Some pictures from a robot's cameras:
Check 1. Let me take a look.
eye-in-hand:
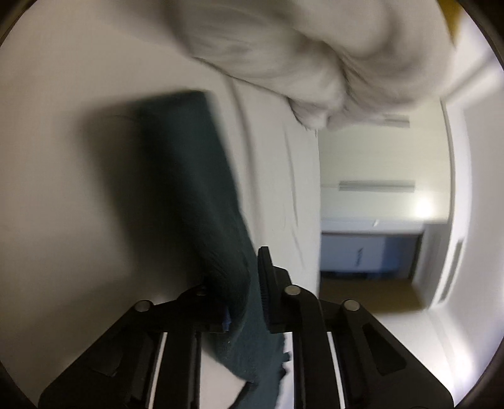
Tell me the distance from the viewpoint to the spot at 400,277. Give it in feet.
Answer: 8.7 ft
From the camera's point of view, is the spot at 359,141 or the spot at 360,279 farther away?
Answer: the spot at 360,279
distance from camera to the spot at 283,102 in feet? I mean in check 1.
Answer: 0.8 ft
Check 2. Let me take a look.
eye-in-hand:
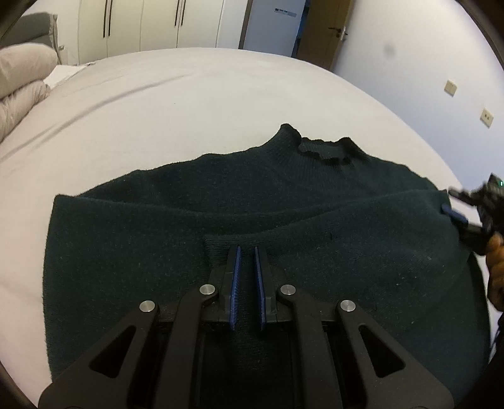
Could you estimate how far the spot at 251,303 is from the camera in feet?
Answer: 0.3 ft
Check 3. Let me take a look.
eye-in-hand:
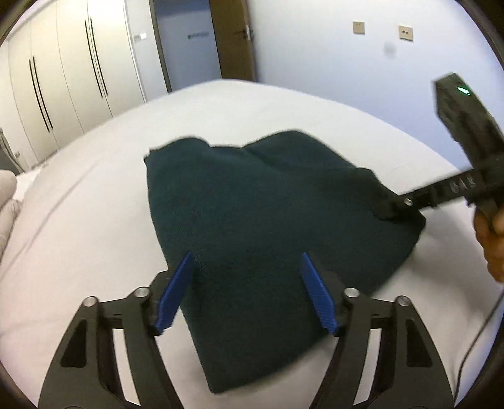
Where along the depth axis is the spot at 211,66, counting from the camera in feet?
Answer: 8.0 ft
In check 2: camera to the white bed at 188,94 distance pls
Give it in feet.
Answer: 0.9 ft
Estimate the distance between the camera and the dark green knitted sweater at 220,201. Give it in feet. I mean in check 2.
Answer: 0.4 ft
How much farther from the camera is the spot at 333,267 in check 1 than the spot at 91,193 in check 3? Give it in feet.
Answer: 9.3 ft
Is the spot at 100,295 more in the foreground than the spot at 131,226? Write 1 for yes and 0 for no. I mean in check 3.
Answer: 1
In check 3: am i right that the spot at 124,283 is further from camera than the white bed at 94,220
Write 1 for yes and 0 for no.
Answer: 0
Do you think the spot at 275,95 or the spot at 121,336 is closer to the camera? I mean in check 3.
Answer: the spot at 121,336
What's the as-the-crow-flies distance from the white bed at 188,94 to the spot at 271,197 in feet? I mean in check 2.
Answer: 0.8 ft
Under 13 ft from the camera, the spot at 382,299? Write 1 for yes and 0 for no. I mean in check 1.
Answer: 1
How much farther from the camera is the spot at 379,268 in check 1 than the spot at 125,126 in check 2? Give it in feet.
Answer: 8.6 ft
